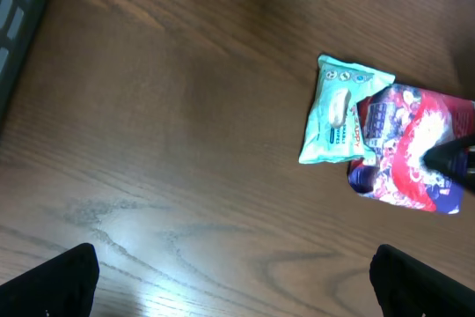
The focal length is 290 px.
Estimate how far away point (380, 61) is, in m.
0.360
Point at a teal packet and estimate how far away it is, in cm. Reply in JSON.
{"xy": [350, 82], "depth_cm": 33.5}
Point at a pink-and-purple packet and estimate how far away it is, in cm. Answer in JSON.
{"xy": [414, 118], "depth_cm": 30.9}
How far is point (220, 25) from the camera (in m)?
0.322
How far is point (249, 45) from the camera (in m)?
0.328
